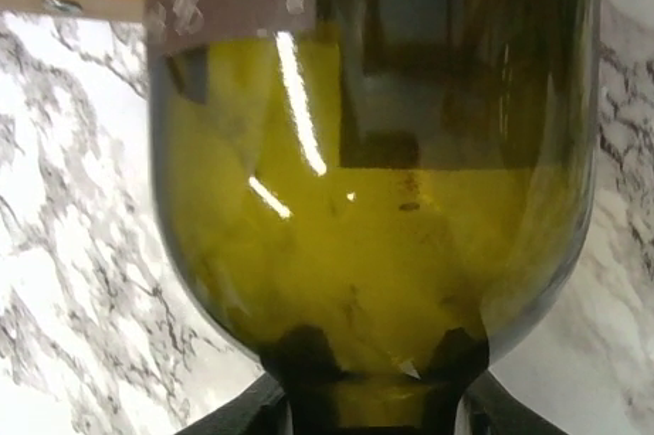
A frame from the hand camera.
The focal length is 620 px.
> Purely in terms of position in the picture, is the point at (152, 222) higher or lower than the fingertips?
higher
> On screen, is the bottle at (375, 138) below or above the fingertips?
above
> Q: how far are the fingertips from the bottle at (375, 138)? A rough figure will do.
8 cm
